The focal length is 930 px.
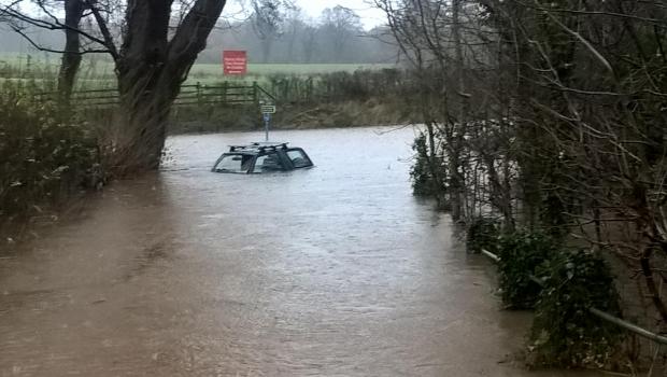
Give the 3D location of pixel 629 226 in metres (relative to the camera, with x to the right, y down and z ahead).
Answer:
(2.35, 0.30, 7.38)

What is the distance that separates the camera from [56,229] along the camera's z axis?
15812 millimetres

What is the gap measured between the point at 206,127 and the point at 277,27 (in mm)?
14181

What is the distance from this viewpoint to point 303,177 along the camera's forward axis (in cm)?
2331

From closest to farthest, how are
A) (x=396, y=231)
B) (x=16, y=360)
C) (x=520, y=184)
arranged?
(x=16, y=360) < (x=520, y=184) < (x=396, y=231)

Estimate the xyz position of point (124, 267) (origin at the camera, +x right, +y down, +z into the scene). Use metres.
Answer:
(-2.80, 1.06, 12.43)

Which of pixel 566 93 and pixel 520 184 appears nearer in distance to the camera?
pixel 566 93

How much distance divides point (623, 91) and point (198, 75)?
49.5m

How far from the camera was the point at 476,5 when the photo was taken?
12.0 metres

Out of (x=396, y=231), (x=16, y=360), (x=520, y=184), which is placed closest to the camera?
(x=16, y=360)

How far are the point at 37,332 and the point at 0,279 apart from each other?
3.05m

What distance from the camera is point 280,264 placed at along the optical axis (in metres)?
12.6

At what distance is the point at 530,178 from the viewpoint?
10484 mm

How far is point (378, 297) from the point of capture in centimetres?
1049

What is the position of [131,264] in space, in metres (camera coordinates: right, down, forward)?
(-2.75, 1.03, 12.66)

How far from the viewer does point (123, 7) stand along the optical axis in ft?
86.3

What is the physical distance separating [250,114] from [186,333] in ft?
120

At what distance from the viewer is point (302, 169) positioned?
24750mm

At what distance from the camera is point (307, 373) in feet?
25.5

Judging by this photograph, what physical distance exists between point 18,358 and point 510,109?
5.70 metres

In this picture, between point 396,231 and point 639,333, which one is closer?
point 639,333

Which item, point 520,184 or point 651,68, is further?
point 520,184

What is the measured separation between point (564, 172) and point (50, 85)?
13822 millimetres
